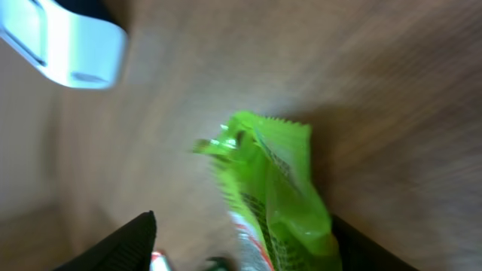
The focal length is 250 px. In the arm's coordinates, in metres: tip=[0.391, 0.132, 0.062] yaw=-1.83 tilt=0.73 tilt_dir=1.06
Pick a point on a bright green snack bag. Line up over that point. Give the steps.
Bright green snack bag: at (285, 229)
Spot straight below the gripper: (317, 169)
Offset right in the image ≈ 0.017 m (measured parallel to the ground, though from here the point appears left of the landing spot)
Offset up in the image ≈ 0.005 m (measured parallel to the ground, though from here the point appears below the landing spot)
Image right, in the arm's axes = (cos(yaw), sin(yaw)) = (cos(-1.83), sin(-1.83)) = (-0.256, -0.967)
Image up, in the arm's axes = (-sin(yaw), cos(yaw)) = (0.967, -0.256)
Move = offset right · image right + offset up · image up = 0.017 · (-0.256, -0.967) + 0.005 · (0.967, -0.256) = (0.000, -0.018) m
Goal = tip + move = (0.391, 0.132) + (0.000, -0.018) = (0.391, 0.114) m
Distance to move = √(0.000² + (-0.018)²) = 0.018 m
Lined up before the move (within 0.02 m)? 0.018 < 0.02, so yes
